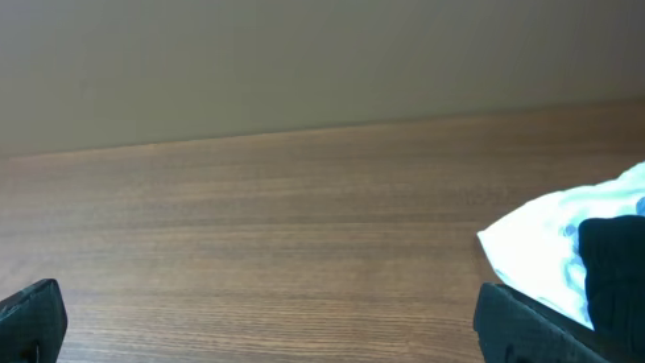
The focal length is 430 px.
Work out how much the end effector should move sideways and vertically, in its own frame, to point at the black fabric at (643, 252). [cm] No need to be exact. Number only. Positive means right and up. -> (24, -11)
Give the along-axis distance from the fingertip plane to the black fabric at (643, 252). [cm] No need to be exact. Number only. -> 16
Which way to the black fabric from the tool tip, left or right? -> right
